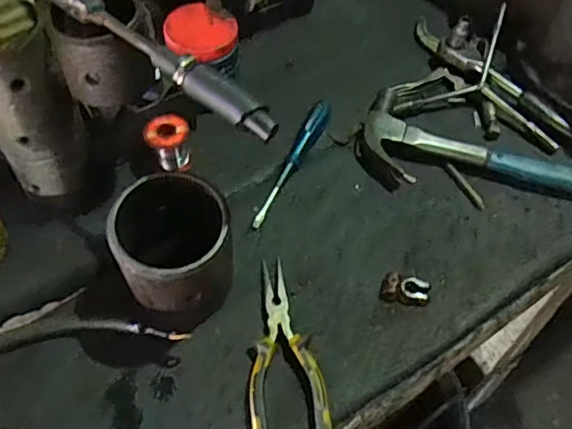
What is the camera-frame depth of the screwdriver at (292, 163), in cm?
69.4
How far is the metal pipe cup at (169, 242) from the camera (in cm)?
57.5
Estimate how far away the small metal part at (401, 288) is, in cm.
61.9
